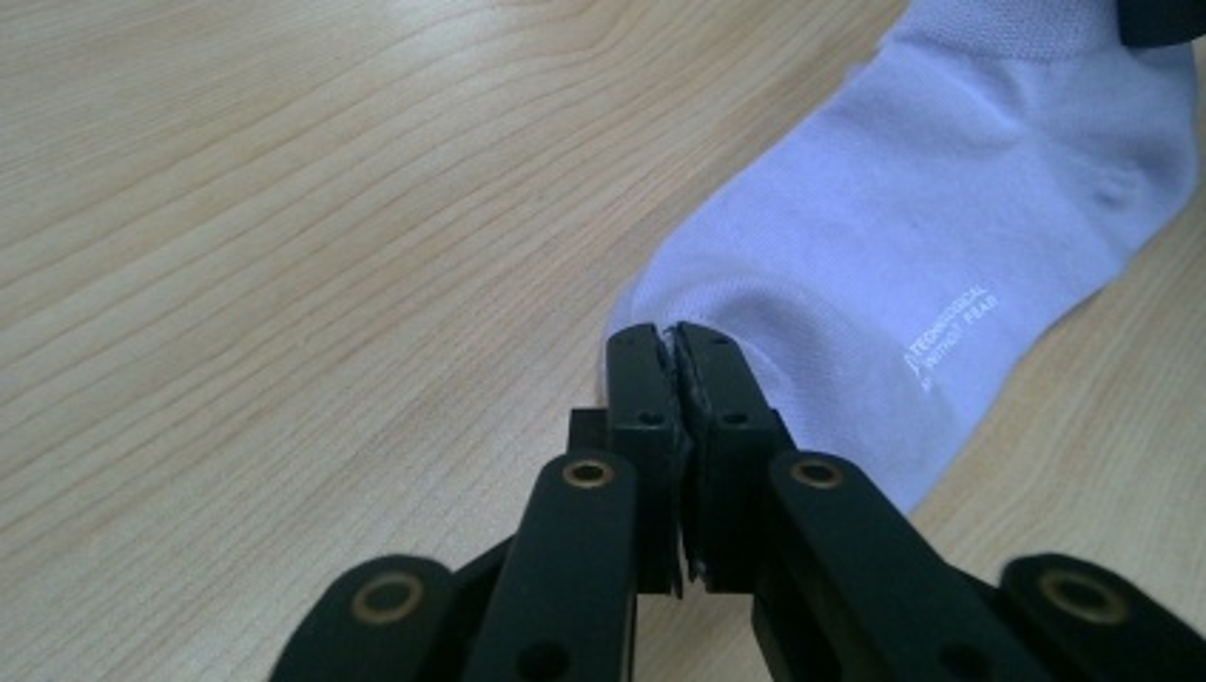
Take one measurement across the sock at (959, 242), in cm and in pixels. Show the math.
True size ≈ 8.2 cm
Edges: (816, 115), (1049, 323)
Size in pixels = sqrt((1049 - 816)^2 + (323 - 115)^2) = 312 px
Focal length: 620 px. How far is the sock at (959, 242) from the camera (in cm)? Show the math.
Distance = focal length * true size / size in pixels = 620 * 8.2 / 312 = 16.3 cm
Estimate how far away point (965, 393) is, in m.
0.142
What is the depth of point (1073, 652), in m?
0.050
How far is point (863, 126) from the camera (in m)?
0.164
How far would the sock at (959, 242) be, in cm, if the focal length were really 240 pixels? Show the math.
Distance = focal length * true size / size in pixels = 240 * 8.2 / 312 = 6.3 cm
